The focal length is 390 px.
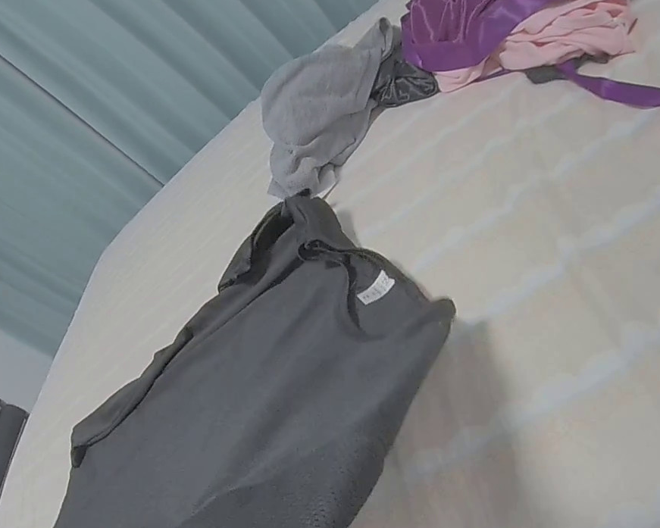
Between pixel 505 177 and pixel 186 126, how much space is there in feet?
5.177

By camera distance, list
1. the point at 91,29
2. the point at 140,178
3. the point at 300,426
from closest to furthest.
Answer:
the point at 300,426, the point at 91,29, the point at 140,178

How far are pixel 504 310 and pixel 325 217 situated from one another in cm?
20.2

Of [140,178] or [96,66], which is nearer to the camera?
[96,66]

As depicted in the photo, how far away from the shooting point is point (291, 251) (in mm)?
423

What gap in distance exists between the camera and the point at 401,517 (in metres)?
0.188

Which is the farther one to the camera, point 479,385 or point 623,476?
point 479,385

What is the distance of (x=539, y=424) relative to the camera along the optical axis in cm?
18.4

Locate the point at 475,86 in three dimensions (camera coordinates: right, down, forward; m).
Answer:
(0.173, -0.216, 0.460)

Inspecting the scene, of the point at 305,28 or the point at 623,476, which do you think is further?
the point at 305,28

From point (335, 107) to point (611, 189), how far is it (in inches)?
14.30

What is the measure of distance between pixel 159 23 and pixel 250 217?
125.8 cm

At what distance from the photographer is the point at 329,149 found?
52.6 cm

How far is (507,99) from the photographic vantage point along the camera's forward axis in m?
0.402

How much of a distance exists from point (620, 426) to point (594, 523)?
0.049 meters

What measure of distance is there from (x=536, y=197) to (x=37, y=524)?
854 millimetres

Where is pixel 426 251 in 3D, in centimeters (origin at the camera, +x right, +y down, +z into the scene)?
(7.9, -1.1, 32.7)

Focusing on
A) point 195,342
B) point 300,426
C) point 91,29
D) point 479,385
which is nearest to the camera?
point 479,385

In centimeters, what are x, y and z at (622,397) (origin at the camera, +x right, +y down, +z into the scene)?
(15.0, 5.8, 16.7)

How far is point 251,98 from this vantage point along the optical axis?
5.235 feet

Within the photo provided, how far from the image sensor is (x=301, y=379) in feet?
0.940

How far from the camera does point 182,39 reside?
141.9cm

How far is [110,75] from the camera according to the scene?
4.721 ft
